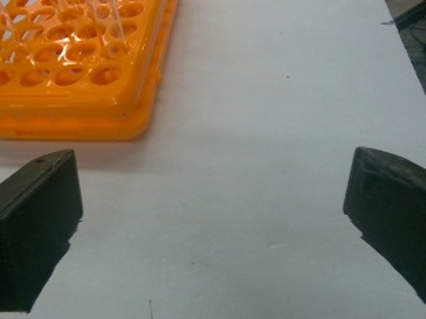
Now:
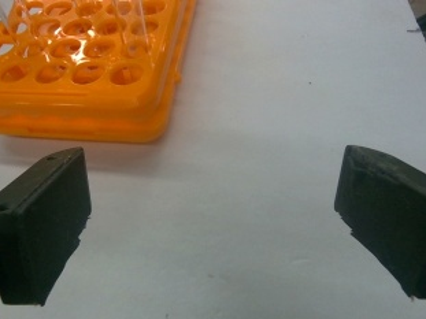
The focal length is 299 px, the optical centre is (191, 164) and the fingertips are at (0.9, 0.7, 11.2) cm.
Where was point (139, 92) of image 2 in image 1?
[118, 91]
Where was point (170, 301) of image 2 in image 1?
[153, 288]
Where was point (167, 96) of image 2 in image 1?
[148, 95]
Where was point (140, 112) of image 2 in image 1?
[120, 110]
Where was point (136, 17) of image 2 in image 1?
[113, 20]
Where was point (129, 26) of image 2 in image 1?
[108, 29]
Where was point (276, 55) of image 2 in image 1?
[255, 52]
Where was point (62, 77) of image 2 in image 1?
[45, 80]
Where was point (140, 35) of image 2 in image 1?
[119, 37]
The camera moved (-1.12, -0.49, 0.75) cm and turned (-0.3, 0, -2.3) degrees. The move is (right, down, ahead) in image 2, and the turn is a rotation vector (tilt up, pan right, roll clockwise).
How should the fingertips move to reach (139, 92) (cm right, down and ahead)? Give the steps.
Match in image 1: (118, 91)
Lens distortion: small
Without the rotation = (118, 91) rotated by (0.3, 0, 2.3) degrees = (121, 86)
Disparity in x = 121 - 139 = -18 px
Pixels from centre = 121 - 191 = -70 px
Depth = (focal length * move right - pixels from centre * move ahead) / disparity = (299 * (-1.12) - (-70) * 0.75) / (-18) = (-334.88 - (-52.5)) / (-18) = -282.38 / (-18) = 15.7 cm
Right of the camera = (x - centre x) * depth / focal length = (139 - 191) * 15.7 / 299 = -2.7 cm
Down from the camera = (y - centre y) * depth / focal length = (92 - 164) * 15.7 / 299 = -3.8 cm
From the fingertips = (right, down, depth) - fingertips = (-2.7, -3.8, 15.7) - (0.9, 0.7, 11.2) = (-3.6, -4.5, 4.5) cm
Would closing now pinch that exact spot? no
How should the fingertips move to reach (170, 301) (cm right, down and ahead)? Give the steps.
Match in image 1: (153, 288)
Lens distortion: small
Without the rotation = (153, 288) rotated by (0.3, 0, 2.3) degrees = (148, 285)
Disparity in x = 148 - 170 = -22 px
Pixels from centre = 148 - 191 = -43 px
Depth = (focal length * move right - pixels from centre * move ahead) / disparity = (299 * (-1.12) - (-43) * 0.75) / (-22) = (-334.88 - (-32.25)) / (-22) = -302.63 / (-22) = 13.8 cm
Right of the camera = (x - centre x) * depth / focal length = (170 - 191) * 13.8 / 299 = -1.0 cm
Down from the camera = (y - centre y) * depth / focal length = (301 - 164) * 13.8 / 299 = 6.3 cm
From the fingertips = (right, down, depth) - fingertips = (-1.0, 6.3, 13.8) - (0.9, 0.7, 11.2) = (-1.9, 5.6, 2.6) cm
Would closing now pinch that exact spot? no
